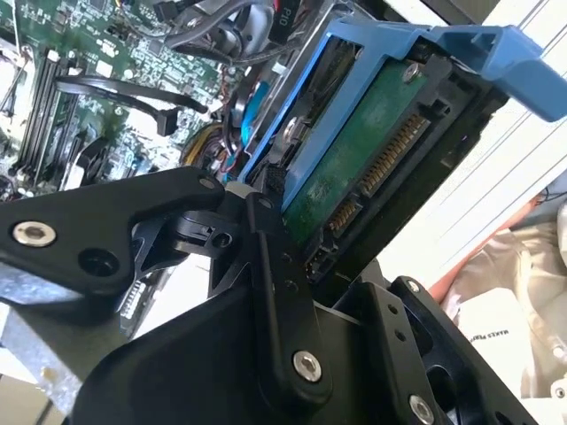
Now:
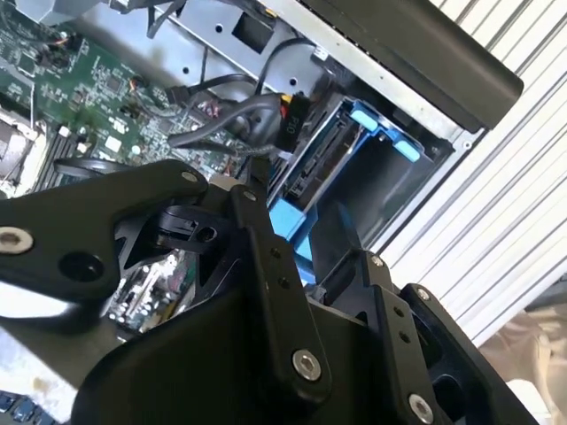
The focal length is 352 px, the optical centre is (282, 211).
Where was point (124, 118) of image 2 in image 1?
[112, 39]
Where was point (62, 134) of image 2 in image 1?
[51, 58]
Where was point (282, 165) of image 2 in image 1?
[276, 79]
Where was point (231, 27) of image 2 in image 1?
out of view
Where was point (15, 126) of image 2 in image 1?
[1, 52]
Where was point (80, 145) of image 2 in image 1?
[71, 70]
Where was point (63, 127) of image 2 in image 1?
[51, 52]
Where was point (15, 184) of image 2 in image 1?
[10, 115]
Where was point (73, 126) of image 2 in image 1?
[61, 50]
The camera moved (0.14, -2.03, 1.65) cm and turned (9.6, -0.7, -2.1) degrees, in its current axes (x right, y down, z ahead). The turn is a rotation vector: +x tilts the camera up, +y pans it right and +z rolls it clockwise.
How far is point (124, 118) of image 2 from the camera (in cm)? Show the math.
Same point in image 1: (112, 39)
Lens distortion: small
With the camera's turn undone = (112, 39) rotated by (-9.6, 0.7, 2.1) degrees = (133, 102)
Parallax in y = 102 - 118 = -16 px
Pixels from centre = 102 - 211 = -109 px
Depth = (focal length * move down - pixels from centre * move ahead) / parallax = (352 * (-2.03) - (-109) * 1.65) / (-16) = (-714.56 - (-179.85)) / (-16) = -534.71 / (-16) = 33.4 cm
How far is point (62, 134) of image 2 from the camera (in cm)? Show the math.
Same point in image 1: (51, 58)
Lens distortion: small
With the camera's turn undone = (51, 58) rotated by (-9.6, 0.7, 2.1) degrees = (74, 117)
Parallax in y = 117 - 134 = -17 px
Pixels from centre = 117 - 211 = -94 px
Depth = (focal length * move down - pixels from centre * move ahead) / parallax = (352 * (-2.03) - (-94) * 1.65) / (-17) = (-714.56 - (-155.1)) / (-17) = -559.46 / (-17) = 32.9 cm
